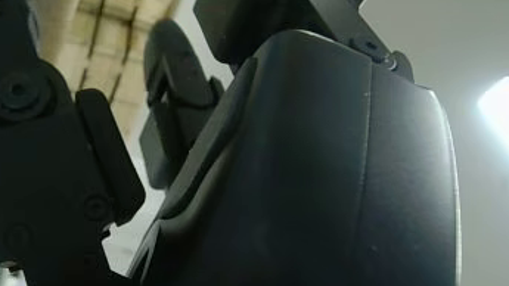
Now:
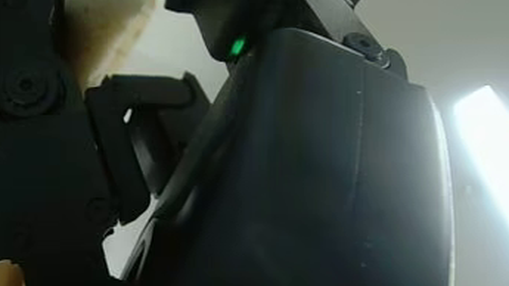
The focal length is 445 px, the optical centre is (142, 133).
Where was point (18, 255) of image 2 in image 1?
on the gripper
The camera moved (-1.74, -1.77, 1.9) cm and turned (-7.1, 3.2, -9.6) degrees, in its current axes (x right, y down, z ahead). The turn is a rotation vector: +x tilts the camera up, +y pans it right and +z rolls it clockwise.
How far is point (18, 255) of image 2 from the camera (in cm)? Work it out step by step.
Same point in image 1: it moves with the camera, so can't triangulate
Depth: about 7.0 cm
